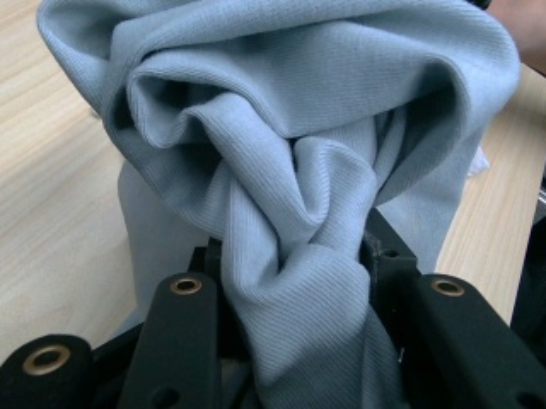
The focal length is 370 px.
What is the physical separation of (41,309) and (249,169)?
0.166 meters

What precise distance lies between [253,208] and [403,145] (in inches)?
1.64

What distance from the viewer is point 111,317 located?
0.622 ft

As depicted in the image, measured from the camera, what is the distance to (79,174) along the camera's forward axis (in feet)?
0.710

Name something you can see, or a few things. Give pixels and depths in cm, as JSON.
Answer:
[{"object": "ribbed cloth", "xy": [301, 128], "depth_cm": 8.3}]

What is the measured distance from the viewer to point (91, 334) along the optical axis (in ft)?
0.603

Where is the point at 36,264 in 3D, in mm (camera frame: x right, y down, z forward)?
(-124, 32, 190)

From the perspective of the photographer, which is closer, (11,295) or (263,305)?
(263,305)

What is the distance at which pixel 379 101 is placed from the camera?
0.259ft

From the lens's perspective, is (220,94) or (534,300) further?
(534,300)

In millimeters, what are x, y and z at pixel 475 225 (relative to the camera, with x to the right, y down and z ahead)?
(156, 17, 291)

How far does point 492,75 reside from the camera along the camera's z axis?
0.079 metres

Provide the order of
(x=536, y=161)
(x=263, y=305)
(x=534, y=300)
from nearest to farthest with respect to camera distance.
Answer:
(x=263, y=305), (x=536, y=161), (x=534, y=300)

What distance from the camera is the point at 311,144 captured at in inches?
3.22

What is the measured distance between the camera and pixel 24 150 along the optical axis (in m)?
0.213

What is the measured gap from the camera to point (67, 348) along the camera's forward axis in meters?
0.060

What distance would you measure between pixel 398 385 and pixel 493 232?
0.265 meters

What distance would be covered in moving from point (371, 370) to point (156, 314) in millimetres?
44
